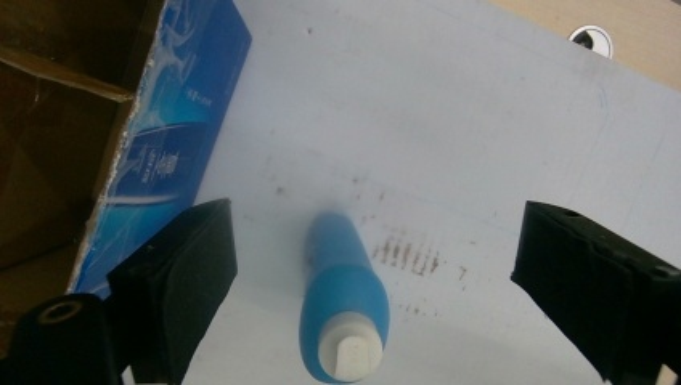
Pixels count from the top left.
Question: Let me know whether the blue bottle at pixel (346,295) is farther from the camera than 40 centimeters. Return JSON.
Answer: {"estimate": false}

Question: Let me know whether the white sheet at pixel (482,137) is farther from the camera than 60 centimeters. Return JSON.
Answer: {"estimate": false}

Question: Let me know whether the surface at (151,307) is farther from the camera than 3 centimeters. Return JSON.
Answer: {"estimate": true}

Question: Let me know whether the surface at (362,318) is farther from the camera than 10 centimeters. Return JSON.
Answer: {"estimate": true}

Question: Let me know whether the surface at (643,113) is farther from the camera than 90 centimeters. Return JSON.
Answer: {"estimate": false}

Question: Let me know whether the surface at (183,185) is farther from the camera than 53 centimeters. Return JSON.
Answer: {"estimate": false}

